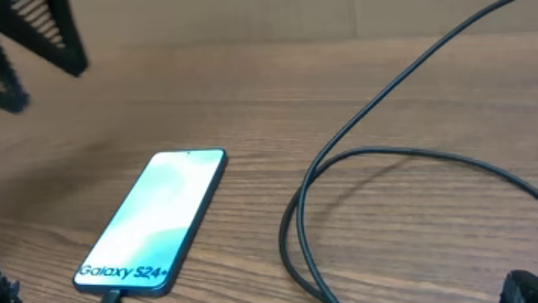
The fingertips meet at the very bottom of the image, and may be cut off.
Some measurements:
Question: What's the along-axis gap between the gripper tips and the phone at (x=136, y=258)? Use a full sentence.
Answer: To be level with the phone at (x=136, y=258), the gripper must still advance 20.6cm.

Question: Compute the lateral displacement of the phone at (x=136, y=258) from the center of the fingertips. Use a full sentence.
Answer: The left/right displacement of the phone at (x=136, y=258) relative to the tool tip is 9.1cm left.

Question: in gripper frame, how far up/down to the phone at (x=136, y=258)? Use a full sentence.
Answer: In the gripper's own frame, the vertical correction needed to align with the phone at (x=136, y=258) is 16.9cm down.

